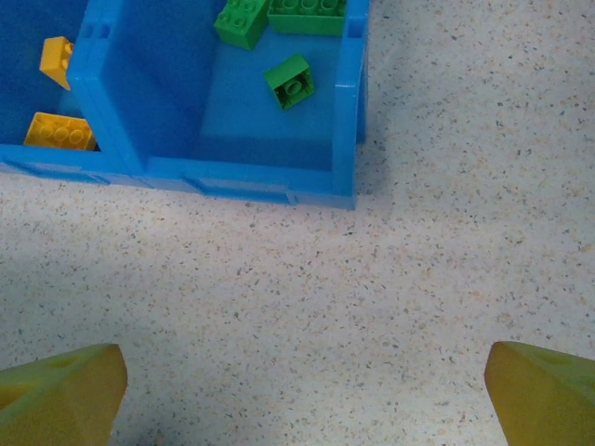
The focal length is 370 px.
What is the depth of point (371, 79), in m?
0.29
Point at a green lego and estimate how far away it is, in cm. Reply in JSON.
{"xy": [290, 81], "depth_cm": 27.2}
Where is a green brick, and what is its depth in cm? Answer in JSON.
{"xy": [290, 16], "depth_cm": 29.1}
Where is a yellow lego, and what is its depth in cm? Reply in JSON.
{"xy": [57, 55], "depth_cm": 31.2}
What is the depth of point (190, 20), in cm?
27.1
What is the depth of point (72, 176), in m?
0.28
